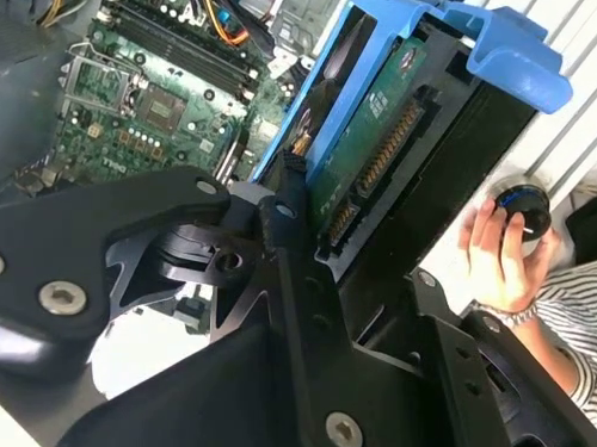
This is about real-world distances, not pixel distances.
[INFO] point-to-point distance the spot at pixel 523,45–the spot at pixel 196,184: 3.0 inches
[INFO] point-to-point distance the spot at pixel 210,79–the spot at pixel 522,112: 15.9 inches
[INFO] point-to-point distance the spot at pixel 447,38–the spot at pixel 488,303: 20.8 inches
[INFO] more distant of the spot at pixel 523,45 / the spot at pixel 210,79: The spot at pixel 210,79
